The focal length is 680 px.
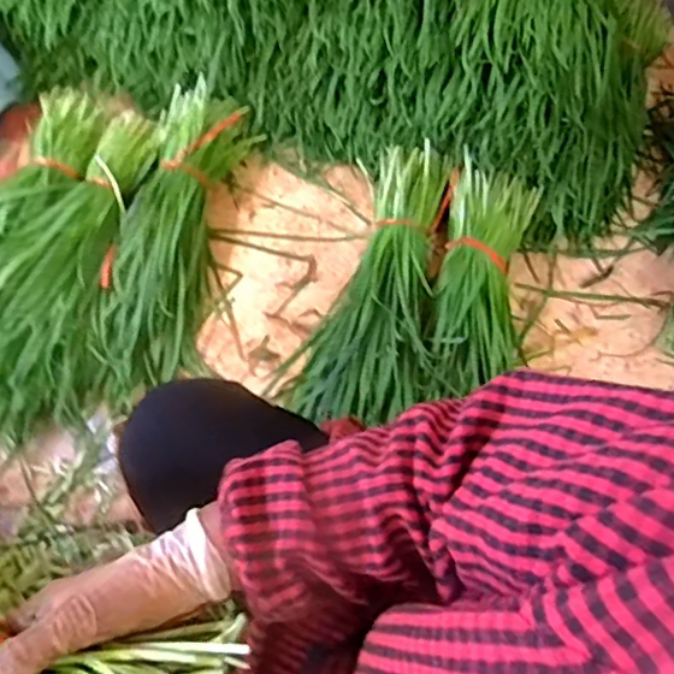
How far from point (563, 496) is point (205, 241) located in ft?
2.772

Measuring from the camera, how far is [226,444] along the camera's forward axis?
57.3cm

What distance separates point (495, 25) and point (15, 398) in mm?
780

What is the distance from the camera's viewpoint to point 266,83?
1033mm

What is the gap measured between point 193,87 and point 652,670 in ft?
3.292

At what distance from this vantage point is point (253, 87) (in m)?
1.026

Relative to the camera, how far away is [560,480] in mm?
270

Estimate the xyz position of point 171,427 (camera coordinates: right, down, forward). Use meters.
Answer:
(-0.132, 0.072, 0.567)

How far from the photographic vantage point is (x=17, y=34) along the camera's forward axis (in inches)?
41.92

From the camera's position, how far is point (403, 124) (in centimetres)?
97.6

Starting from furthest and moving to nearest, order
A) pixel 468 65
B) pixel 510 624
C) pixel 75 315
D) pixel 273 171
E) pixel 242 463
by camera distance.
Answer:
pixel 273 171 > pixel 75 315 > pixel 468 65 > pixel 242 463 > pixel 510 624

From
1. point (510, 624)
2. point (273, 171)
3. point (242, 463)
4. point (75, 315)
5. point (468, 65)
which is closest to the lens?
point (510, 624)

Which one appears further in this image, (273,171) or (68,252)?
(273,171)

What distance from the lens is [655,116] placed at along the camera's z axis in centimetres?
106.8

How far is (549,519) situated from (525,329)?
72.2cm

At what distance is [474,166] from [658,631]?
0.840 metres

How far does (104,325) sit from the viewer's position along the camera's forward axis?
96.3 cm

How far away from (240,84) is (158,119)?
0.143 metres

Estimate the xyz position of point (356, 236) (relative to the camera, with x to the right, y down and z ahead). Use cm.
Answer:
(3.3, -15.6, 104.0)

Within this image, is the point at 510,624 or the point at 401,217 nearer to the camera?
the point at 510,624

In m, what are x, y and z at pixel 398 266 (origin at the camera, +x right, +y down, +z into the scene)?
(0.086, -0.098, 0.923)

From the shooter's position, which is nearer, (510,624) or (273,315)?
(510,624)

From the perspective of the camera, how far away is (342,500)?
407 millimetres
